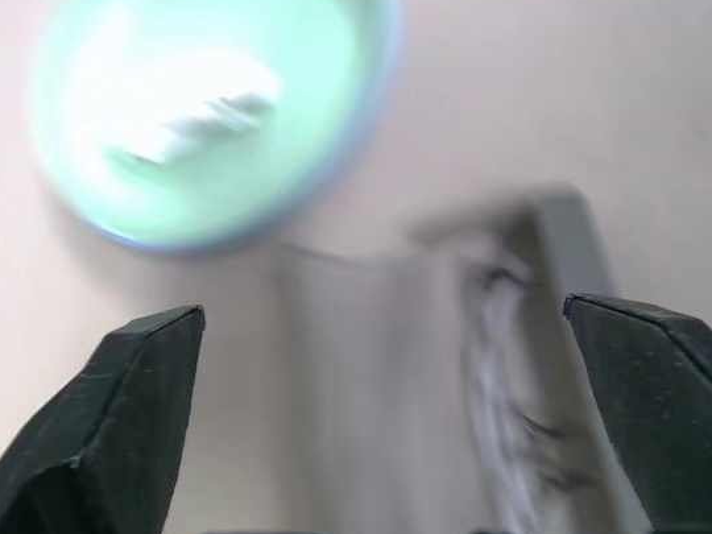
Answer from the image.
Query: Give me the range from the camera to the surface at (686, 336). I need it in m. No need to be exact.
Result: 0.08m.
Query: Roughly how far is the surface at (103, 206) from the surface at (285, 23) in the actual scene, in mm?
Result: 125mm.
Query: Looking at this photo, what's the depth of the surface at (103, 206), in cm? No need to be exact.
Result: 25cm.
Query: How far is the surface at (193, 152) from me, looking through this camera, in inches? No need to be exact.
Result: 9in.
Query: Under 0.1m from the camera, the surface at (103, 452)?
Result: Yes.
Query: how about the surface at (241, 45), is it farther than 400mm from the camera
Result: No.
